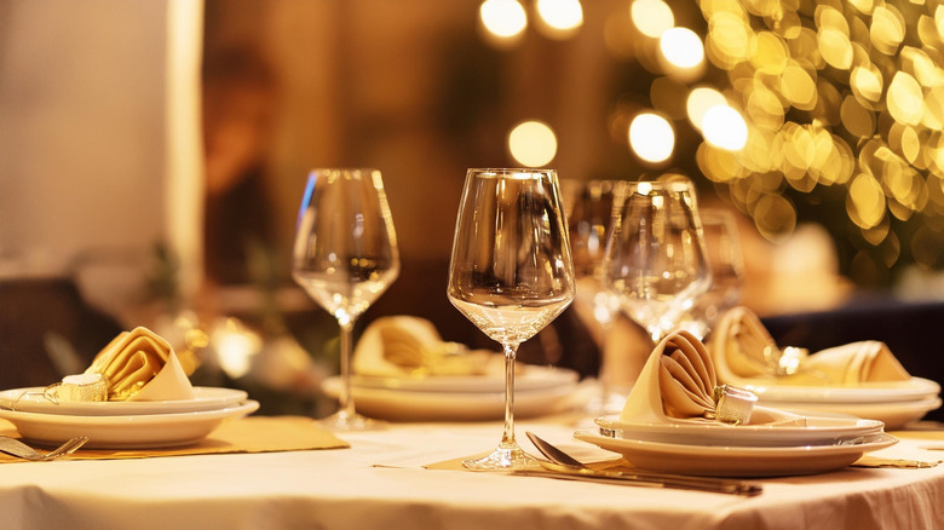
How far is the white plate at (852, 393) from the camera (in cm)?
202.9
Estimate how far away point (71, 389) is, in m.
1.885
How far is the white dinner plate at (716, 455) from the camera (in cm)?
174.3
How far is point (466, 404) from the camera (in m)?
2.166
